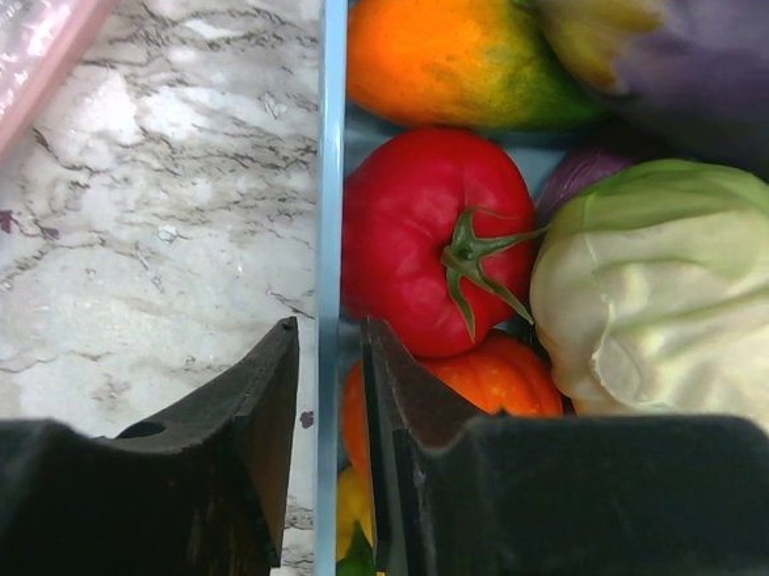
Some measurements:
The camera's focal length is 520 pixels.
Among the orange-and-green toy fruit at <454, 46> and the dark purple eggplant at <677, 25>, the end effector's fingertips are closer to the orange-and-green toy fruit.
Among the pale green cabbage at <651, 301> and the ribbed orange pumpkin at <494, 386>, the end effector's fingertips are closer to the ribbed orange pumpkin.
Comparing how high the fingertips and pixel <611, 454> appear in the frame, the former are higher.
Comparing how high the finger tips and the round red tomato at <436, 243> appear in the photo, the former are lower.
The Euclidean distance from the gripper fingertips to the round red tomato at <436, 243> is 2 inches.
